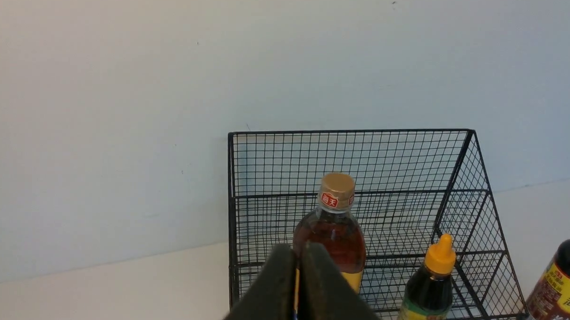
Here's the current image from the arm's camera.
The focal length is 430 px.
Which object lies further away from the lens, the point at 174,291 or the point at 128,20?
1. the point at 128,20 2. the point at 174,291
2
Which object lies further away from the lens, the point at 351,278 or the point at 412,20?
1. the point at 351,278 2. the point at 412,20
2
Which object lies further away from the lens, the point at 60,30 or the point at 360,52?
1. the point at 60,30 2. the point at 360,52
2
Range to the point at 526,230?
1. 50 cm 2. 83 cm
2
